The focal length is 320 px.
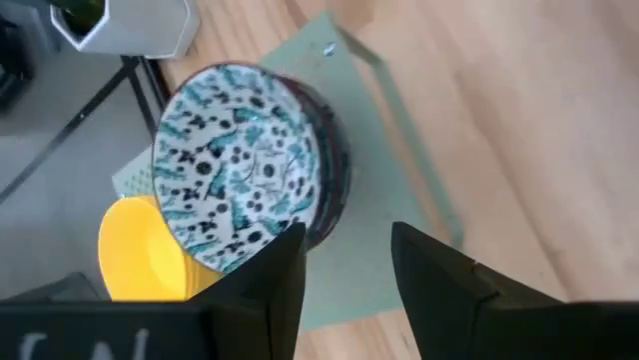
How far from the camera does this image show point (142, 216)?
1.055ft

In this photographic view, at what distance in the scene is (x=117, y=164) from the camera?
210.6cm

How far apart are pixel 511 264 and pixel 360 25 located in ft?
1.047

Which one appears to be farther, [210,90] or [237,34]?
[237,34]

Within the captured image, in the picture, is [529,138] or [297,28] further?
[297,28]

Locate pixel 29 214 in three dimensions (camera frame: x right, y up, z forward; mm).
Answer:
(-2422, -257, 2644)

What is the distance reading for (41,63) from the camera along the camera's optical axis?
2.352 m

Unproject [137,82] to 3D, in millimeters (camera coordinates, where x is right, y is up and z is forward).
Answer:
(-1105, 601, 1914)

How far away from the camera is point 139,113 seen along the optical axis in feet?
6.413

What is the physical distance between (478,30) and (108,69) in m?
2.362

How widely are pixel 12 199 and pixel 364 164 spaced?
365.9cm

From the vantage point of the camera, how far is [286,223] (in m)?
0.212

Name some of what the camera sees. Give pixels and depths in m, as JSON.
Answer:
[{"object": "patterned bowls", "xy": [241, 164], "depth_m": 0.229}]

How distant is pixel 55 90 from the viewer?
2314mm

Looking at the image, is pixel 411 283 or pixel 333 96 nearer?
pixel 411 283

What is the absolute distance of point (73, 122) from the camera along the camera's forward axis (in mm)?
2274

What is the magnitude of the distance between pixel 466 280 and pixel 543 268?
1.099 ft

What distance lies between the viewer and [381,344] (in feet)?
1.360
